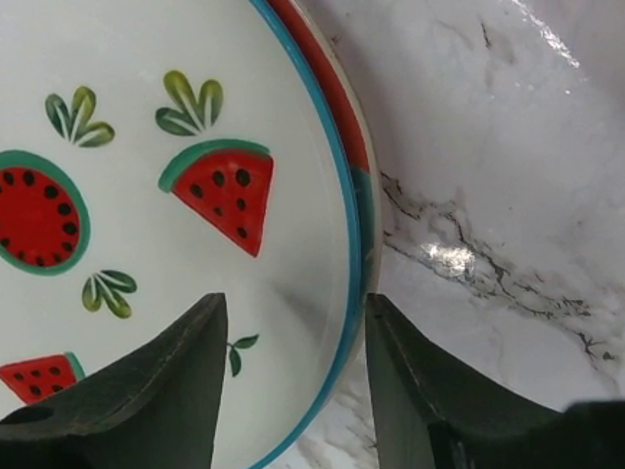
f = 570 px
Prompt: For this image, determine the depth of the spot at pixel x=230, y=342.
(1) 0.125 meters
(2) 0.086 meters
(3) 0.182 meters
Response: (3) 0.182 meters

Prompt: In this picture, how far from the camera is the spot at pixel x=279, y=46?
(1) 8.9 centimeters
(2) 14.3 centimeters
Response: (2) 14.3 centimeters

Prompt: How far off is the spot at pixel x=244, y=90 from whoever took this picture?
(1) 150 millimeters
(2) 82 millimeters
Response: (1) 150 millimeters

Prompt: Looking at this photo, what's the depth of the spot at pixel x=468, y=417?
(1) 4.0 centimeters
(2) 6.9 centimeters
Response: (2) 6.9 centimeters

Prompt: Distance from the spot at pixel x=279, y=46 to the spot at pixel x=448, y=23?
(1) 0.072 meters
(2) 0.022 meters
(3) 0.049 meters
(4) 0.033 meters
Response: (3) 0.049 meters

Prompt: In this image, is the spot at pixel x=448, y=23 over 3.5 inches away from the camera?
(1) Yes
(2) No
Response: (1) Yes

